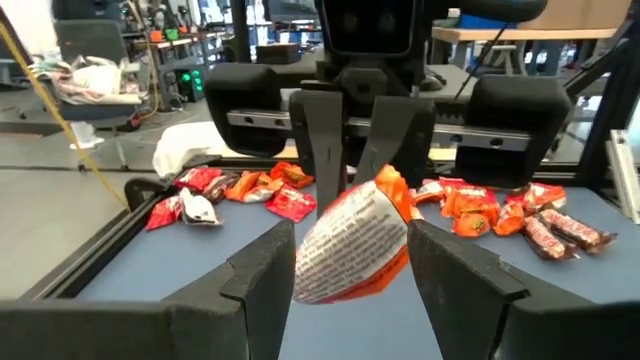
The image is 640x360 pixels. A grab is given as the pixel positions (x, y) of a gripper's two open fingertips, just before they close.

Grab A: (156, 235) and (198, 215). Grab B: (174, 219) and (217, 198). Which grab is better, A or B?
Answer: B

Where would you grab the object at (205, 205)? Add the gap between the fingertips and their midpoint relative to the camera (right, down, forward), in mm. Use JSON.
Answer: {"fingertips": [[174, 214], [212, 198]], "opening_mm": 63, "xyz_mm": [-196, 35, 494]}

